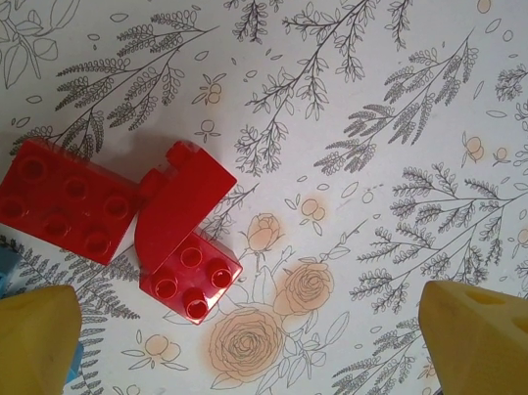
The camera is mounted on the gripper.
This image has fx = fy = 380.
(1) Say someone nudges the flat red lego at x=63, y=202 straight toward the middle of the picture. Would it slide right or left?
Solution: right
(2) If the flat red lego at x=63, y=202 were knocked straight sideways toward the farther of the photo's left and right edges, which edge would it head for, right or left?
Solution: right
